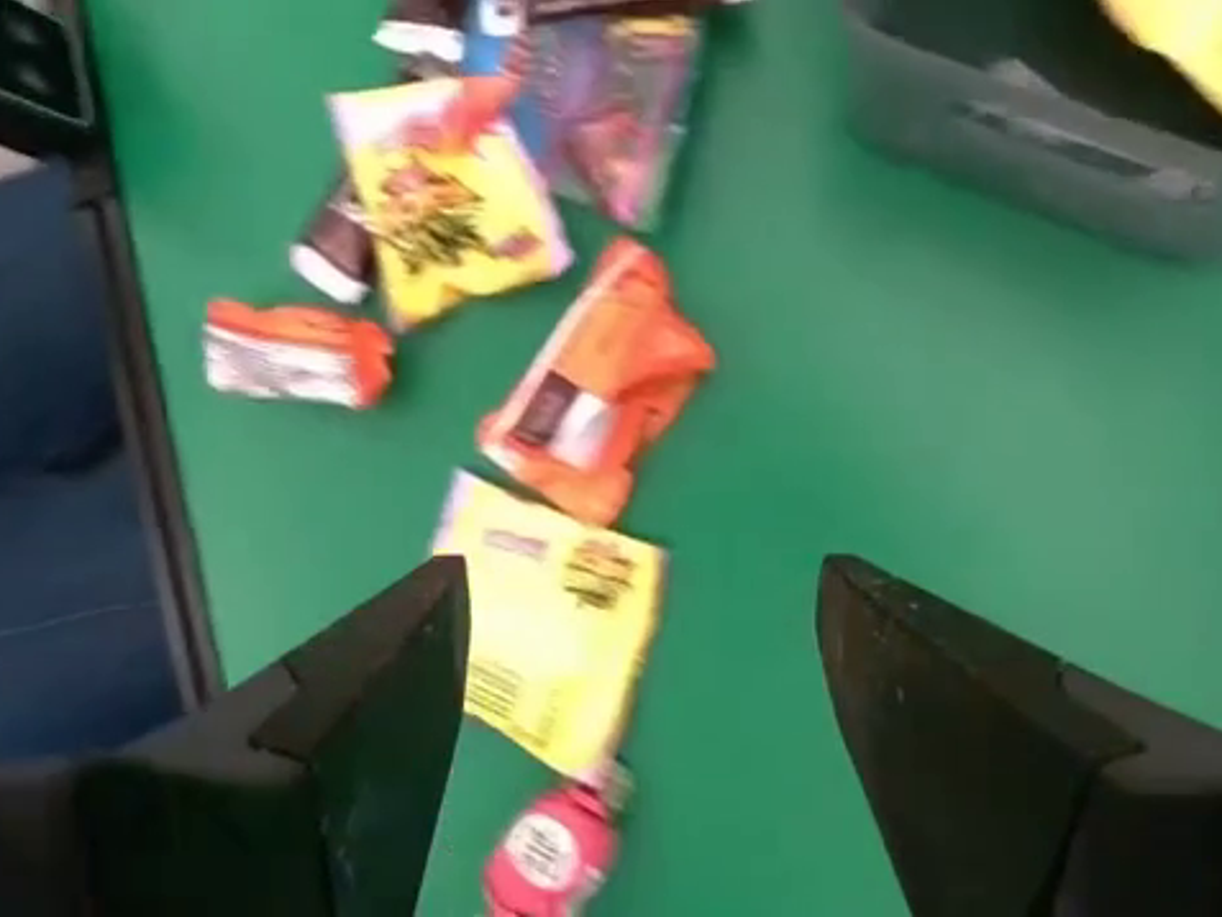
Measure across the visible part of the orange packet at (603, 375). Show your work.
Real size ≈ 4.6 cm
Endpoints: (549, 339), (672, 422)
Apparent size = √((672 − 549)² + (422 − 339)²) = 148 px
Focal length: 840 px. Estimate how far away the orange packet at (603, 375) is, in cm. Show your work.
Depth = focal length × real size / apparent size = 840 × 4.6 / 148 = 26.1 cm
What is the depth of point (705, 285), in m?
0.26
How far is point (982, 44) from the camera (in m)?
0.24
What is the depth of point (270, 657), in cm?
30.3
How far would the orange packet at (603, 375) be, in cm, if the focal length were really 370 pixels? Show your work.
Depth = focal length × real size / apparent size = 370 × 4.6 / 148 = 11.5 cm
